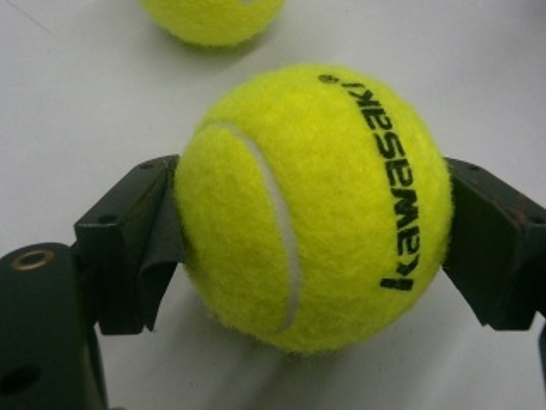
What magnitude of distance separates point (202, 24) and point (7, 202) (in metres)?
0.091

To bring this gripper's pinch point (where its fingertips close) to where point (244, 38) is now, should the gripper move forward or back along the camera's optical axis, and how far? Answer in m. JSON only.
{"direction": "forward", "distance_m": 0.044}

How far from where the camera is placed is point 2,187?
0.417 ft

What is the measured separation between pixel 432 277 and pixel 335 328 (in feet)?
0.078

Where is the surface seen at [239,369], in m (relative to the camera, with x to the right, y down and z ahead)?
(-0.010, 0.047, 0.107)

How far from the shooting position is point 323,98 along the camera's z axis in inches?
2.50

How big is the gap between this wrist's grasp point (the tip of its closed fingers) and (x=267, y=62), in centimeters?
8.2

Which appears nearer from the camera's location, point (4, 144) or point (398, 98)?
point (398, 98)

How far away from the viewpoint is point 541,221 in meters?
0.069

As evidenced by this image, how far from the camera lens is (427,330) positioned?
0.116m

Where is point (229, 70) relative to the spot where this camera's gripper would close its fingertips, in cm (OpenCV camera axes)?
(-2.7, -5.3, 5.2)

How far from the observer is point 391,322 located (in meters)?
0.071

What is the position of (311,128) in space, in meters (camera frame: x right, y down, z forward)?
(0.006, -0.012, 0.060)

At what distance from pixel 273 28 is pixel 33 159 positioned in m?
0.116

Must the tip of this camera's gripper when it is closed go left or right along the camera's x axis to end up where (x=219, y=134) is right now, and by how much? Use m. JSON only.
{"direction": "left", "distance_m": 0.018}

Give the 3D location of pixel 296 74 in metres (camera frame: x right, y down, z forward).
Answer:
(0.004, -0.025, 0.070)

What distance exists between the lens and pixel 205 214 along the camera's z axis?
66mm

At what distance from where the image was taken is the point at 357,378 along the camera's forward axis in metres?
0.108

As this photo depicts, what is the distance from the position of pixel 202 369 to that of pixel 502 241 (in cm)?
8.4

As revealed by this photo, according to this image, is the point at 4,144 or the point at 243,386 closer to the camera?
the point at 243,386

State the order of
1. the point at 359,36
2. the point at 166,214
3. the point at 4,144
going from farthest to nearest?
1. the point at 359,36
2. the point at 4,144
3. the point at 166,214

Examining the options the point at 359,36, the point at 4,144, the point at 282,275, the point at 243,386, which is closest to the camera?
the point at 282,275

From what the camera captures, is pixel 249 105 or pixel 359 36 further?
pixel 359 36

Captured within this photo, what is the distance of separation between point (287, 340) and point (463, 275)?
4.5 centimetres

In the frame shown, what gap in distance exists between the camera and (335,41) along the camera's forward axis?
17.3cm

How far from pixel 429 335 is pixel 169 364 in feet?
0.260

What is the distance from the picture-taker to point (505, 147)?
0.500 feet
